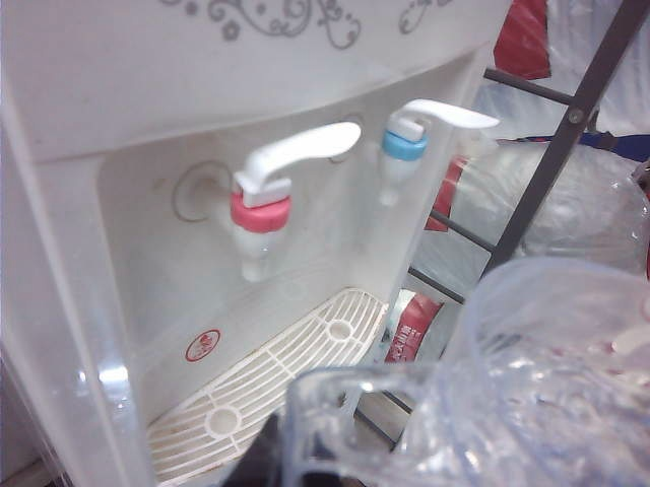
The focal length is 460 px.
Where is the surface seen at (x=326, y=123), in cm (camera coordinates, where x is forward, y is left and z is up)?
(21.6, 0.3, 5.7)

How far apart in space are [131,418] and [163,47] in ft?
0.570

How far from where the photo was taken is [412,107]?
0.786ft

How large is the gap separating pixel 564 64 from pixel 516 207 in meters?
0.163

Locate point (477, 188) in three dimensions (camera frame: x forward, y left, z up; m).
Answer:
(0.579, -0.181, 0.071)

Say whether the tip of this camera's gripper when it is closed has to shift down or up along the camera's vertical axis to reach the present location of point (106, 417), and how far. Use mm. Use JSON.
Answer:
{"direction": "down", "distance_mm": 39}

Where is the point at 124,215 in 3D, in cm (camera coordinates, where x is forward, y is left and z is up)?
(20.1, 9.1, 1.3)

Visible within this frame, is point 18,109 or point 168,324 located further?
point 168,324

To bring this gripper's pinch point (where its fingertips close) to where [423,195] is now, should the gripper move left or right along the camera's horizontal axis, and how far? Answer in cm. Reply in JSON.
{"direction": "right", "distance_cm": 7.7}

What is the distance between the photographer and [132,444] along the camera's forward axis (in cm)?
23.6

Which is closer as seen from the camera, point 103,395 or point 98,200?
point 98,200

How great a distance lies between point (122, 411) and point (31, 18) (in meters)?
0.171

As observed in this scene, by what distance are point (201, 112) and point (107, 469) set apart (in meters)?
0.187

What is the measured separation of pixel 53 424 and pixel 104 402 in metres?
0.020

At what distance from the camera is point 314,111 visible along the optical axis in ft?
0.656

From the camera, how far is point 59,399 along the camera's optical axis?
17.8 centimetres

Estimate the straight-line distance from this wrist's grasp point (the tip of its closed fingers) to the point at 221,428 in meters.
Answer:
0.247

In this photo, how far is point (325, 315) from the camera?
40.4 cm

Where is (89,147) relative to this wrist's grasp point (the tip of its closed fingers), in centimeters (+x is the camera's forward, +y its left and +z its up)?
(3.5, 5.9, 6.5)

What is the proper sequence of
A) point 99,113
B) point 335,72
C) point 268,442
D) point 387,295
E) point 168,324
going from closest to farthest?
point 268,442 → point 99,113 → point 335,72 → point 168,324 → point 387,295

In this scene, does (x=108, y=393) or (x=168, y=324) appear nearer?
(x=108, y=393)

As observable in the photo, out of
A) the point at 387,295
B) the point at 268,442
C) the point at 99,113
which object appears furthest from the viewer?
the point at 387,295

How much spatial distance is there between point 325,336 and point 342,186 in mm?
139

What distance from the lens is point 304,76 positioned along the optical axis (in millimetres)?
175

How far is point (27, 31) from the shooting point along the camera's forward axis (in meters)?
0.104

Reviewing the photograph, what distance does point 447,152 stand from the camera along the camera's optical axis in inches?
13.06

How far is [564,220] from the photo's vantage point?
0.545 metres
